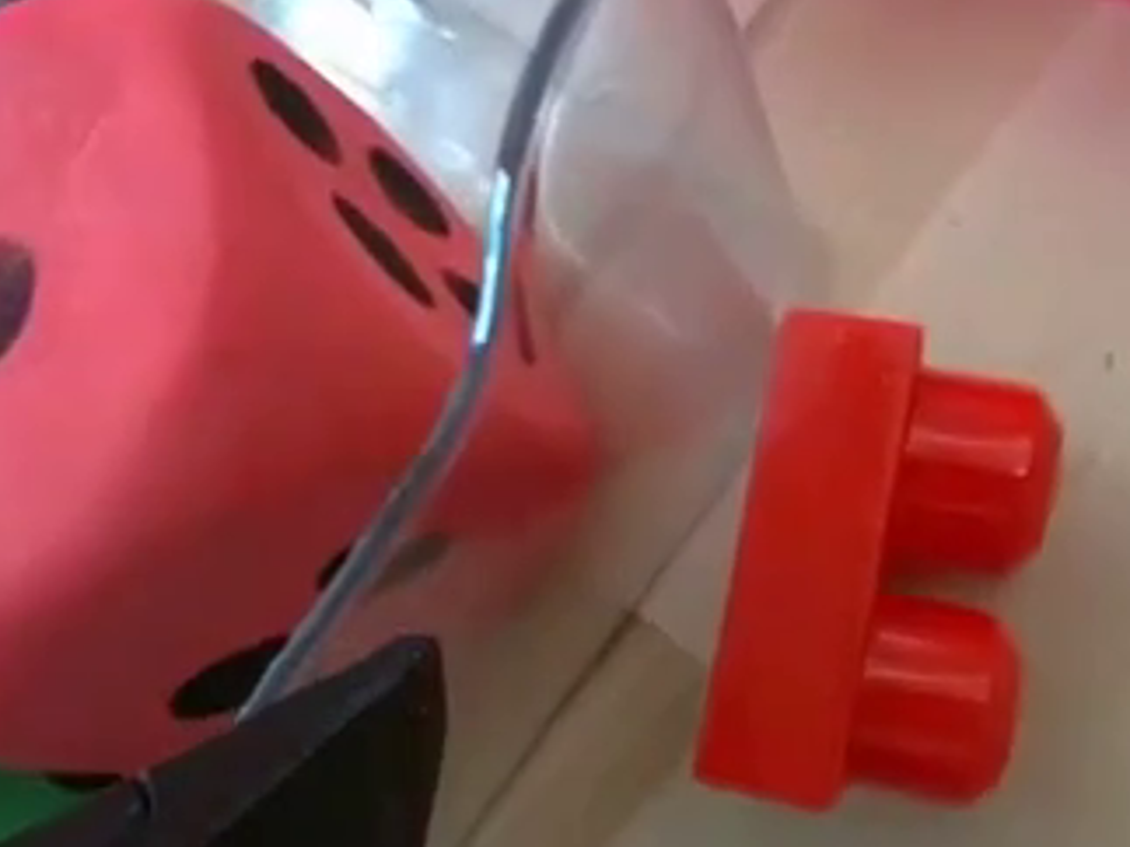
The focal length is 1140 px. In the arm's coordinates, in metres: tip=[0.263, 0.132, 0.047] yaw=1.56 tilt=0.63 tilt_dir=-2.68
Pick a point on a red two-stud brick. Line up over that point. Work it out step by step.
Red two-stud brick: at (862, 568)
Spot straight below the gripper: (890, 685)
Error right in the image ≈ -0.002 m
Error up in the image ≈ 0.015 m
Image right, in the arm's axes = (cos(yaw), sin(yaw)) = (cos(1.56), sin(1.56)) = (0.011, 1.000)
Image up, in the arm's axes = (-sin(yaw), cos(yaw)) = (-1.000, 0.011)
Move = error right × image right + error up × image up = -0.002 × (0.011, 1.000) + 0.015 × (-1.000, 0.011) = (-0.015, -0.002) m
New position = tip + move = (0.263, 0.132) + (-0.015, -0.002) = (0.248, 0.130) m
Length of the move = √((-0.015)² + (-0.002)²) = 0.015 m
Lined up already (within 0.02 m)? 0.015 < 0.02, so yes
